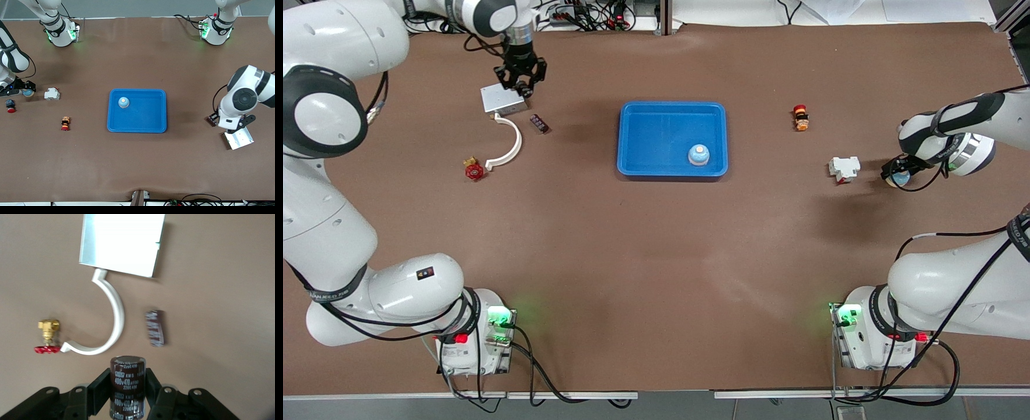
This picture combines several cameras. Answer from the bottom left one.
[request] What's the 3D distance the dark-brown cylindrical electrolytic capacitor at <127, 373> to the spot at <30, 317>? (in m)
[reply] 0.370 meters
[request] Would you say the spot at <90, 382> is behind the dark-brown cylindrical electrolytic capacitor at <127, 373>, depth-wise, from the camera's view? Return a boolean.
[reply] true
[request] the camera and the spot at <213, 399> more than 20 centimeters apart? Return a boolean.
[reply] false
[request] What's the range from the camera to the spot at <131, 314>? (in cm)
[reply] 32.2 centimeters
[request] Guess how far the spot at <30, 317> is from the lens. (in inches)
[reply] 15.5 inches
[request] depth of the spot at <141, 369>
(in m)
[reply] 0.133 meters
